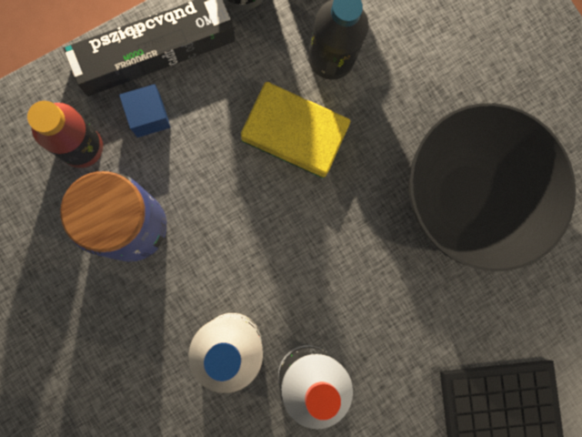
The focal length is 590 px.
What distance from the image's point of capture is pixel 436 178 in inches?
27.15

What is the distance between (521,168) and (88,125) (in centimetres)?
48.5

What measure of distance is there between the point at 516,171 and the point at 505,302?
153mm

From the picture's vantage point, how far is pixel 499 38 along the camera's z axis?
28.44 inches

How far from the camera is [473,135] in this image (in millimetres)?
679

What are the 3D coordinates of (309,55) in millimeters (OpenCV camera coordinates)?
(22, -189, 688)

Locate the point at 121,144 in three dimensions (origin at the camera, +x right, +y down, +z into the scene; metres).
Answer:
(-0.193, -0.084, 0.680)

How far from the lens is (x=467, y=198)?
69.1 cm

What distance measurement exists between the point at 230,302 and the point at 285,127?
20.5cm

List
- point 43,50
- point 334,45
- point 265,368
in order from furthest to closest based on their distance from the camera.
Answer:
point 43,50 → point 265,368 → point 334,45

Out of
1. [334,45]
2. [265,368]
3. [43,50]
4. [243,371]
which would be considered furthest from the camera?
[43,50]

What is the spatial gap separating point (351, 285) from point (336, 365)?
0.464 feet

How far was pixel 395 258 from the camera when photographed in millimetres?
682

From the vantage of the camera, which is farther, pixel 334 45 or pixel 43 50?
pixel 43 50

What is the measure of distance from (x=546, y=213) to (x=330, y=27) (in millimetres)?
314

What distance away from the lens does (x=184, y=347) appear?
657 mm

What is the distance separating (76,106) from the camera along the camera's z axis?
682 mm

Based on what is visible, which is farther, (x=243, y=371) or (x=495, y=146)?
(x=495, y=146)

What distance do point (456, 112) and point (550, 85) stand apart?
0.575 ft

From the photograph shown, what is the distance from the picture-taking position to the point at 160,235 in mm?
635

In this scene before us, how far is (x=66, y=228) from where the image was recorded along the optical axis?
1.755 feet

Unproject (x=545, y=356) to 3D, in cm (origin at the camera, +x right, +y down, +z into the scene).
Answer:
(29.4, 15.9, 67.8)

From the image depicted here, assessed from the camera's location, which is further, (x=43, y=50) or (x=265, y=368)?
(x=43, y=50)
